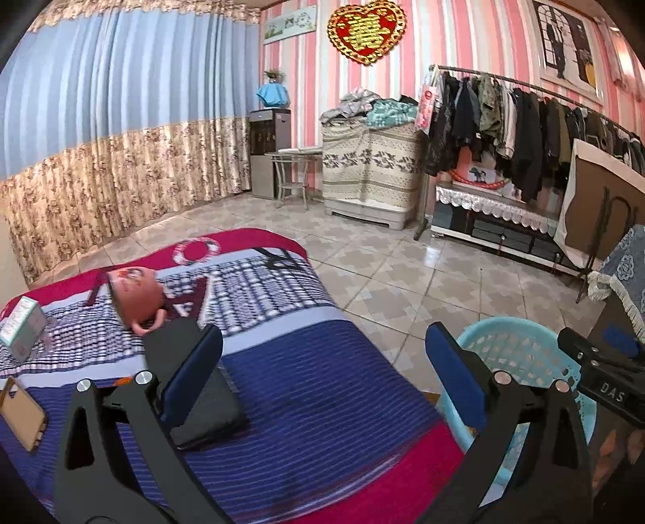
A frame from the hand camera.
How far back from the lens is the surface at (279, 400)? Answer: approximately 0.19 meters
Range to the surface at (466, 137)? Answer: approximately 1.28 meters
What's the depth of the surface at (152, 159) in this frame? Answer: approximately 1.85 meters
What is the true 3D distance from the surface at (152, 159) to the surface at (325, 207)? Answer: approximately 1.77 meters
In three-dimensional space, how far apart are the surface at (486, 128) and the surface at (214, 236)? Answer: approximately 1.70 meters
From this vantage point, how far off is the surface at (126, 256)? Answer: approximately 1.48 meters
Could you work out the distance between the surface at (279, 400) and the surface at (126, 256)? Answer: approximately 1.95 meters
What's the distance to the surface at (486, 128) from the camera position? Answer: approximately 1.21 meters
